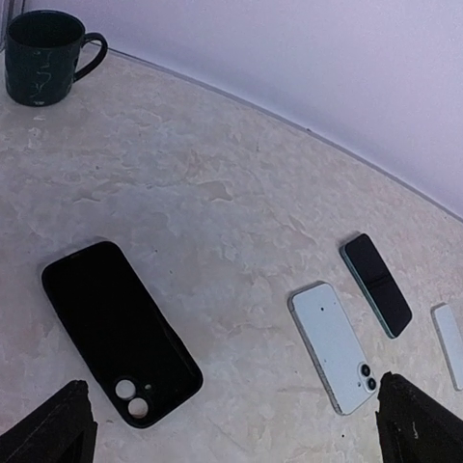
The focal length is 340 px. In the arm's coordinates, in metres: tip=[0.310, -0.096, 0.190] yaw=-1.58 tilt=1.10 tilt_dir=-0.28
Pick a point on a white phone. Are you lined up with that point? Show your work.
White phone: pixel (329, 337)
Where the gripper would land if it went straight down: (126, 414)
Offset right in the picture: about 0.211 m
Offset up in the picture: about 0.086 m
Picture right, in the arm's axes = (cos(yaw), sin(yaw)) = (cos(-1.58), sin(-1.58)) = (-0.009, -1.000)
Picture up, in the arm's axes = (-sin(yaw), cos(yaw)) = (1.000, -0.009)
Move = offset right * picture right + offset up * picture up = 0.211 * (-0.009, -1.000) + 0.086 * (1.000, -0.009) = (0.084, -0.212) m
New position = tip + move = (0.310, -0.096) + (0.084, -0.212) = (0.394, -0.308) m
Distance to move = sqrt(0.084^2 + (-0.212)^2) = 0.228 m
Lined up (within 0.02 m)? 0.228 >= 0.02, so no
